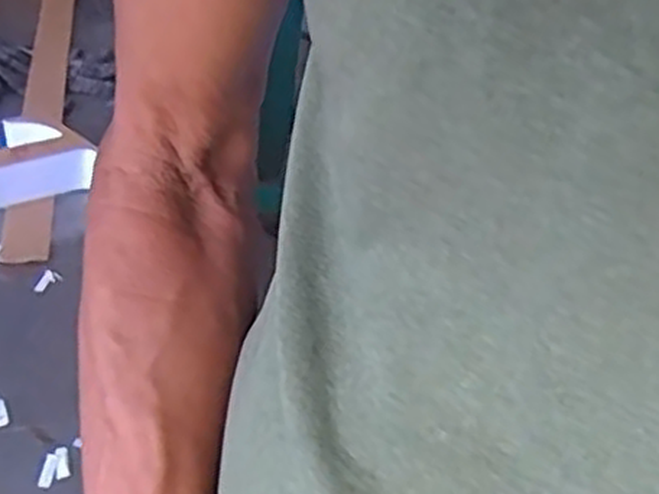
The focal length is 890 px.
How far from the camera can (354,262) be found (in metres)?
0.298

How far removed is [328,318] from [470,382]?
0.058 m

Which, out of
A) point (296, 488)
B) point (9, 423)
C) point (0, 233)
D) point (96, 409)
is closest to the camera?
point (296, 488)

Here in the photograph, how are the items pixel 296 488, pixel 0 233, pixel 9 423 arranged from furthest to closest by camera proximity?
pixel 0 233
pixel 9 423
pixel 296 488

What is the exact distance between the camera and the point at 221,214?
400 millimetres

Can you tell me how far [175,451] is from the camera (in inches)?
13.86

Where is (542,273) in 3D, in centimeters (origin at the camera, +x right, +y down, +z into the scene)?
(5.2, 0.7, 22.2)

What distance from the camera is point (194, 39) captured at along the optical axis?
32.3 cm

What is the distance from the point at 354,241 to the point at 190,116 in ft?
0.324

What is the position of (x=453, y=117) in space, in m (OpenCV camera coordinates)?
(0.030, -0.031, 0.224)

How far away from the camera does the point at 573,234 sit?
0.209 metres

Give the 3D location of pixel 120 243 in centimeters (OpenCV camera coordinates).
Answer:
(-8.8, -0.1, 37.3)

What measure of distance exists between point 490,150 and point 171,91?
0.531 feet

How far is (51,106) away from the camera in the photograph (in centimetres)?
93.8

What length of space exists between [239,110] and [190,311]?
8.7 cm

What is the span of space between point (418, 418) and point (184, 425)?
13.2cm

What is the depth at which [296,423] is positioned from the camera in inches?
10.77

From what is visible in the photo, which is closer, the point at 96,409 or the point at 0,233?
the point at 96,409

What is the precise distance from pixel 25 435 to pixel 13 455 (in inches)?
0.70

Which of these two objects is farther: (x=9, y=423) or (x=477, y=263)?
(x=9, y=423)

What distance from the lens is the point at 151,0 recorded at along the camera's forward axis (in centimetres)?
32.2

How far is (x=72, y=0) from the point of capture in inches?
46.98

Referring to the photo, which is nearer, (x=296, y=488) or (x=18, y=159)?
(x=296, y=488)
